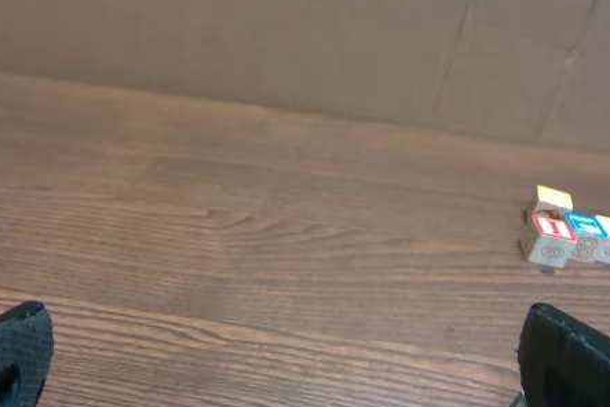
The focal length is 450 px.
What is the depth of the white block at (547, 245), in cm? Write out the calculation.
Actual span ≈ 3.9 cm
Edge pixels: (543, 264), (553, 220)
Span in pixels = √((553 − 543)² + (264 − 220)²) = 45 px
Distance = focal length × actual span ÷ span in pixels = 450 × 3.9 ÷ 45 = 39.0 cm
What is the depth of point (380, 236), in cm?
39.1
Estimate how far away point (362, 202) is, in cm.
43.4
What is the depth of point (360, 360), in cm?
28.0
